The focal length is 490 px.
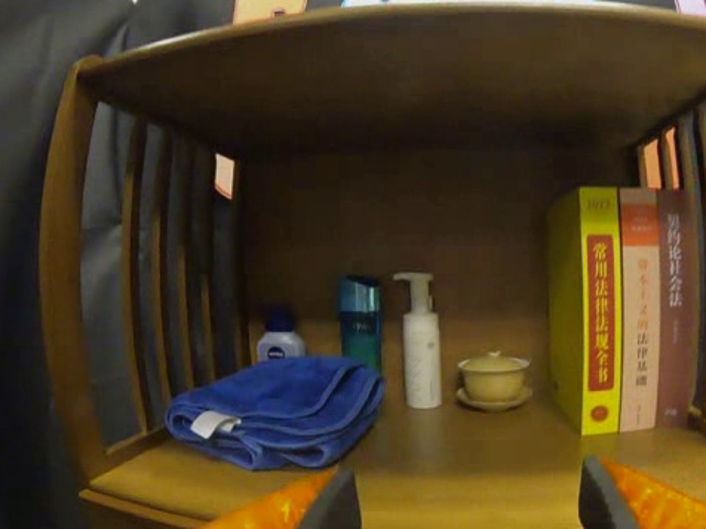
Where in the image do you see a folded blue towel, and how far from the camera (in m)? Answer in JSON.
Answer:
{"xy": [281, 412], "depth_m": 0.417}

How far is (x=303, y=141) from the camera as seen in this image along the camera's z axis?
599 mm

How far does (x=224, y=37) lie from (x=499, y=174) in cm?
43.0

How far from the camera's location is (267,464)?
15.21 inches

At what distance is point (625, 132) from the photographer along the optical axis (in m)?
0.50

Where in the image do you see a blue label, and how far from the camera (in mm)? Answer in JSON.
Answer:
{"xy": [279, 337], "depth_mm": 637}

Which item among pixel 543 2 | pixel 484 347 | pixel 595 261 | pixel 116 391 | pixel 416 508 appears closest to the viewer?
pixel 543 2

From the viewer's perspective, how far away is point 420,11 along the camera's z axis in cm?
28.1

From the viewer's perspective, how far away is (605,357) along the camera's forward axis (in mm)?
418

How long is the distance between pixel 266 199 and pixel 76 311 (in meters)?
0.39

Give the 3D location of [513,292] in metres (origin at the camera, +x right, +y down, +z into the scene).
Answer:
(0.209, 0.042, 0.609)

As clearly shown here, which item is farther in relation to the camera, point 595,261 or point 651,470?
point 595,261

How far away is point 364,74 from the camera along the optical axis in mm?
393

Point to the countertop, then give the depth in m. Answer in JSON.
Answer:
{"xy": [473, 477], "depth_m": 0.351}

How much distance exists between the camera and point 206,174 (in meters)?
0.59

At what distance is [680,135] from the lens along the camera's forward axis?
41.8cm

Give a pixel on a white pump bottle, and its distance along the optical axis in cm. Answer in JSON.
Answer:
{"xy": [421, 341], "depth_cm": 59.3}

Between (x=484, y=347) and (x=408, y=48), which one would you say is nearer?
(x=408, y=48)

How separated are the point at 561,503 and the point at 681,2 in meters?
1.32

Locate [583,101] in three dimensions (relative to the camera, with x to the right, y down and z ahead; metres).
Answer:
(0.218, -0.190, 0.417)

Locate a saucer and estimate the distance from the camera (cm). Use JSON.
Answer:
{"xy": [494, 406], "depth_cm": 53.3}

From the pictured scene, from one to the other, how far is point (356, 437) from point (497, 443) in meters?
0.14

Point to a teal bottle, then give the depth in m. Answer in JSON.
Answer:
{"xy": [358, 320], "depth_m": 0.595}
